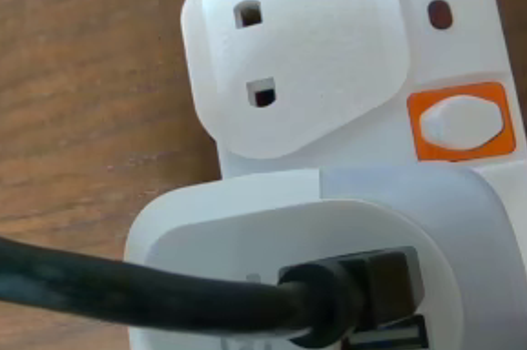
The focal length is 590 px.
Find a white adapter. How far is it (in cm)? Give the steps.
Position in the image: (352, 77)
Edges: (134, 228), (525, 150)
Size in pixels = √((525 − 134)² + (228 − 150)²) = 399 px
Real size ≈ 8.4 cm
Distance from the camera = focal length × real size ÷ size in pixels = 590 × 8.4 ÷ 399 = 12.4 cm
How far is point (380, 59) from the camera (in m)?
0.125
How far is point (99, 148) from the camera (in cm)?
17.5
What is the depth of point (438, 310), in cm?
9.0
